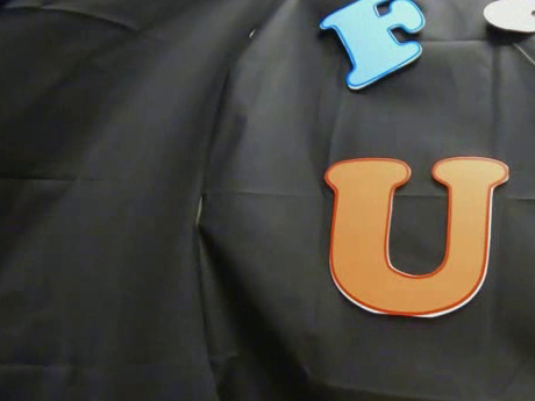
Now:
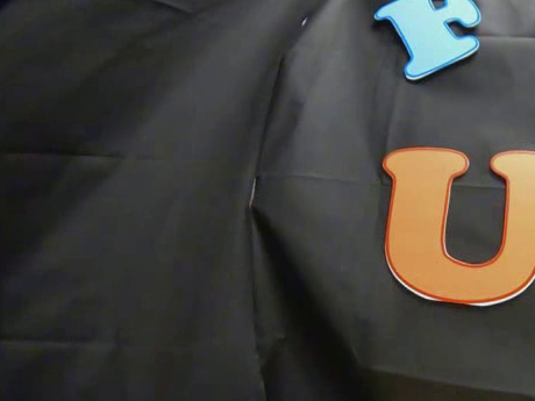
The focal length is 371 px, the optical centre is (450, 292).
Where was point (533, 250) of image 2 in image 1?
[478, 258]
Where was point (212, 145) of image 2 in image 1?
[159, 164]
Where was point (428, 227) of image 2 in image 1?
[371, 239]
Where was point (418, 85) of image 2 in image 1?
[360, 94]
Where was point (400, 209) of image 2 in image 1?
[343, 222]
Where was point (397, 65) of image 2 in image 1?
[340, 75]
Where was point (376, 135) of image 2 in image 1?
[318, 147]
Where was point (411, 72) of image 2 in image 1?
[353, 82]
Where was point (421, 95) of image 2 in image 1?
[364, 105]
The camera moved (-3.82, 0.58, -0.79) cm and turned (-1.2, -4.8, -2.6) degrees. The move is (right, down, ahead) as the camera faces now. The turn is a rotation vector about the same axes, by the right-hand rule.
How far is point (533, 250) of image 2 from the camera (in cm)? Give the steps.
Same point in image 1: (478, 258)
Lens distortion: too large to triangulate
Depth by eye ≈ 55.6 cm
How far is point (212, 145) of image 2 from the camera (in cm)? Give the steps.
Same point in image 1: (159, 164)
Lens distortion: too large to triangulate
Depth by eye ≈ 50.6 cm
